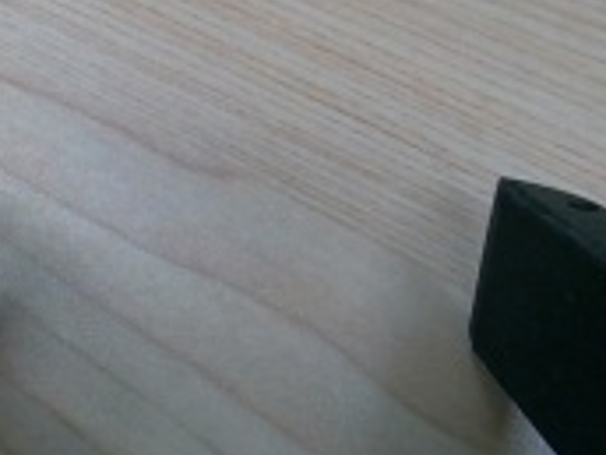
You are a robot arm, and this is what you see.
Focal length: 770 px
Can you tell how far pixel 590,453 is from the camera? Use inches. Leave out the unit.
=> 3.2
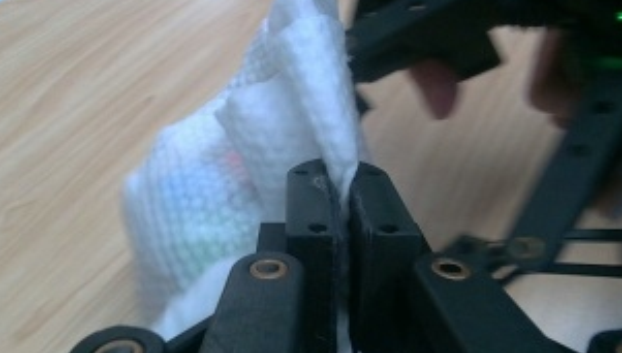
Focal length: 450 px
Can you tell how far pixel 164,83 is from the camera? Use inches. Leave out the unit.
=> 11.2
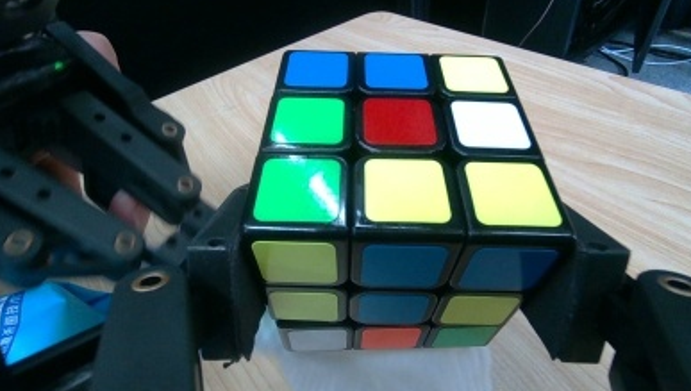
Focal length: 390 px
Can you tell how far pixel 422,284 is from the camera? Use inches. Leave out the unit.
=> 2.7
